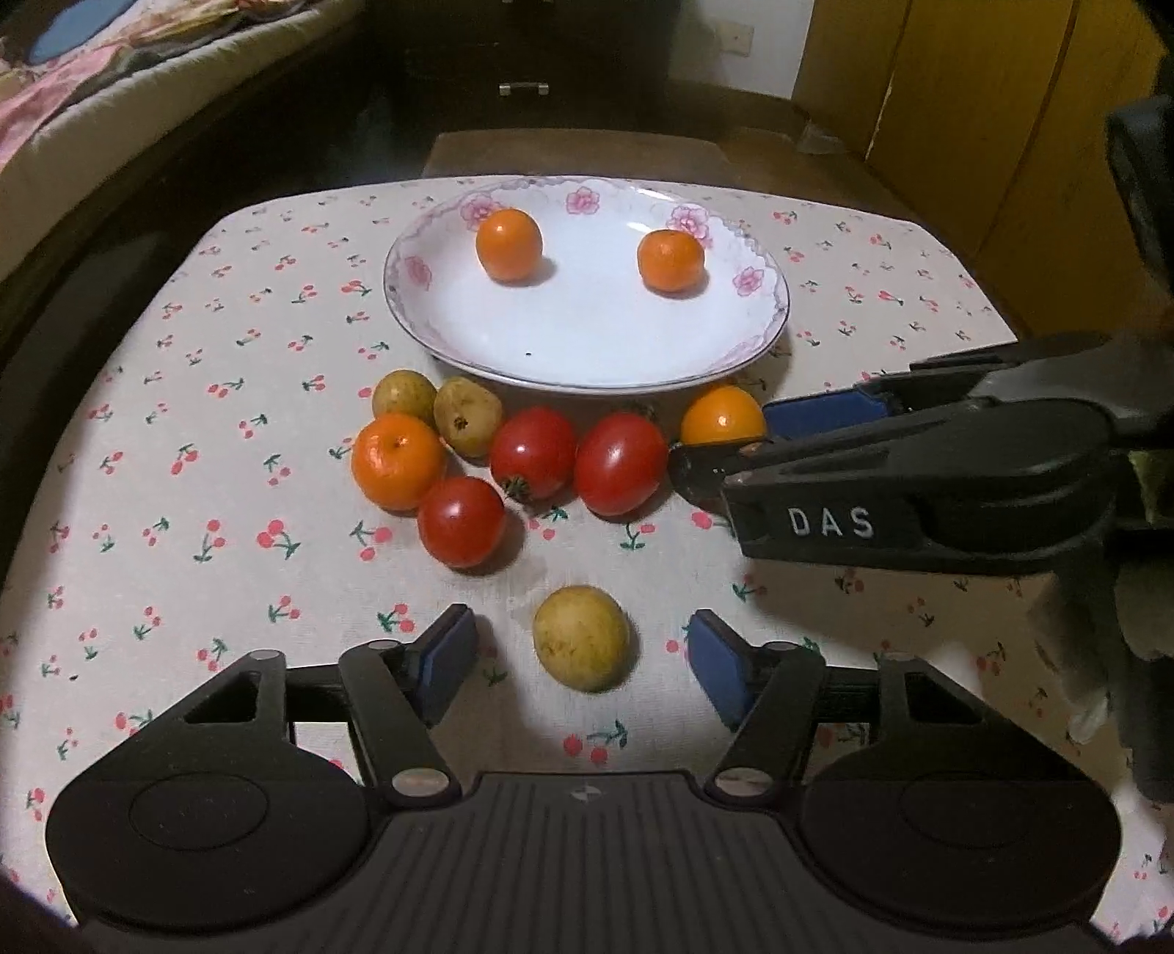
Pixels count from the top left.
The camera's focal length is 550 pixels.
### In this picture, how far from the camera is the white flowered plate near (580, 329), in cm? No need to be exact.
The camera is 24 centimetres from the white flowered plate near (580, 329).

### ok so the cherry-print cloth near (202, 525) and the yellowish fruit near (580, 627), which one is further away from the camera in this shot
The cherry-print cloth is deeper.

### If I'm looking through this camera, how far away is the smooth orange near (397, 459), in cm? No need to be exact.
Around 17 centimetres.

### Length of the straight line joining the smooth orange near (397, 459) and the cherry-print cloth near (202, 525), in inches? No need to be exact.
Roughly 3 inches in a straight line.

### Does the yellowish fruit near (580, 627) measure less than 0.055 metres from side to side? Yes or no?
yes

